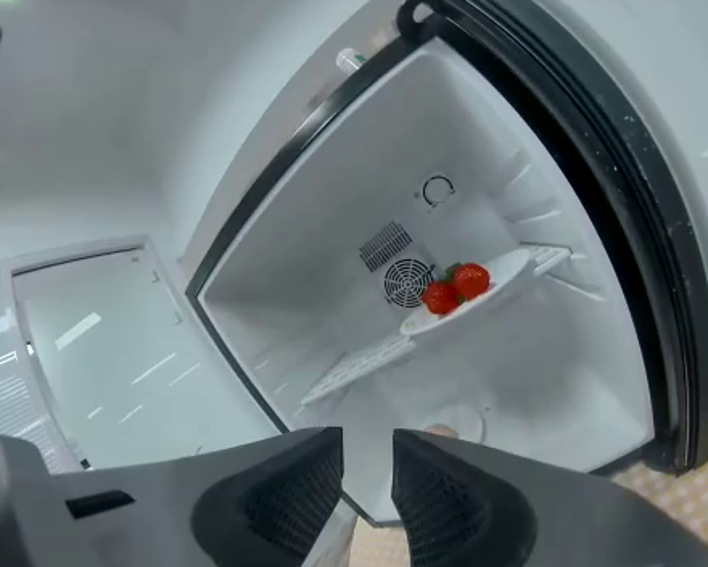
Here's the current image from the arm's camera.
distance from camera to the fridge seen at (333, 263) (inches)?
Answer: 17.4 inches.
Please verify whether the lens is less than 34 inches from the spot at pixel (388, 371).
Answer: Yes.
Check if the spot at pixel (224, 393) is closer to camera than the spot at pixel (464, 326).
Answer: No.
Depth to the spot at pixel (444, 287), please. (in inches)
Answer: 8.6 inches.
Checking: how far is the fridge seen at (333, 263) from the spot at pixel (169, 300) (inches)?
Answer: 61.1 inches.
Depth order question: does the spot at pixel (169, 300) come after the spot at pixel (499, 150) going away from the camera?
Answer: Yes.
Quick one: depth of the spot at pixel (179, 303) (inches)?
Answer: 57.3 inches.
